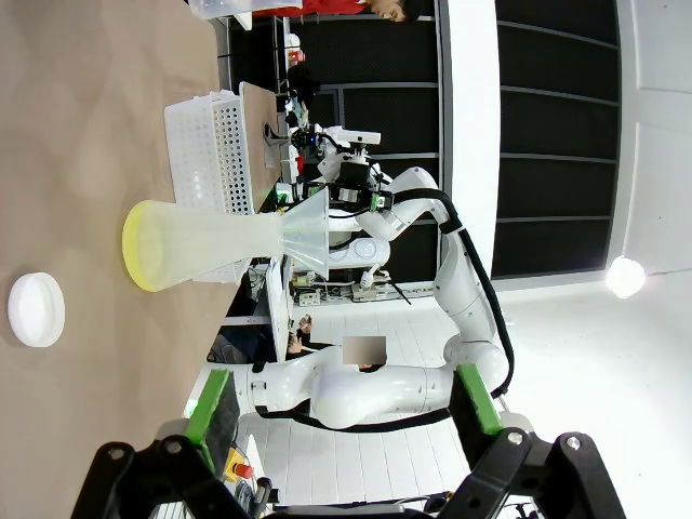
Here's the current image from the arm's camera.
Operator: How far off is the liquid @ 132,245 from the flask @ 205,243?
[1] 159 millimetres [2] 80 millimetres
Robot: [2]
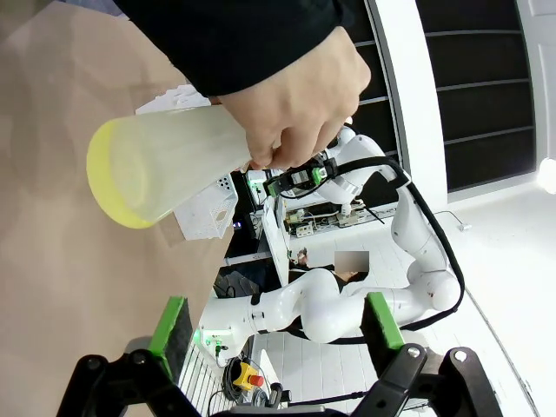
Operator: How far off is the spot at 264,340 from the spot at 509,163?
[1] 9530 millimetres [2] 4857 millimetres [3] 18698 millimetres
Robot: [2]
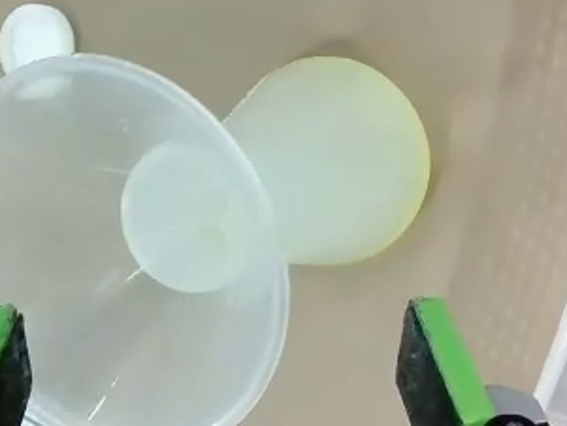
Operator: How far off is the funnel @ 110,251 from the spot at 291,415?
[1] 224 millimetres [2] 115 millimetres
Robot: [1]
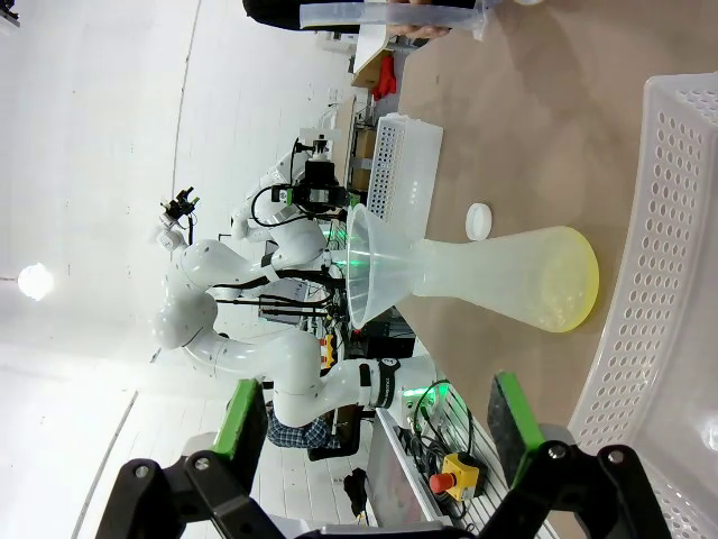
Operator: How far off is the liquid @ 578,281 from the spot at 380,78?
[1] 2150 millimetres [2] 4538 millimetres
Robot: [2]
